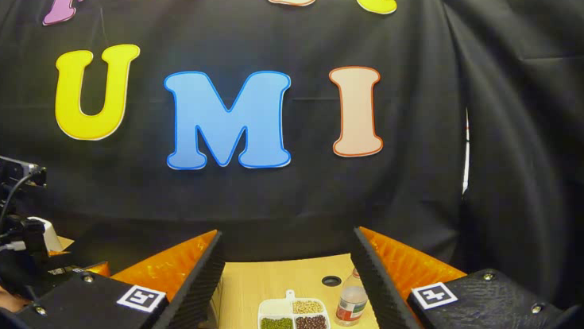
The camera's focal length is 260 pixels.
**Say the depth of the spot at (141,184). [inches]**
The depth is 25.2 inches.

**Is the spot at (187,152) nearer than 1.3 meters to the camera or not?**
yes

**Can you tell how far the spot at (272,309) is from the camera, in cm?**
51.6 centimeters.

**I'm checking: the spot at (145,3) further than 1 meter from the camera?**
no

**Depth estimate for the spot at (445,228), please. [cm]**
I'd say 80.4 centimeters.

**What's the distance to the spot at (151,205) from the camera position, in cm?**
I'd say 65.9 centimeters.

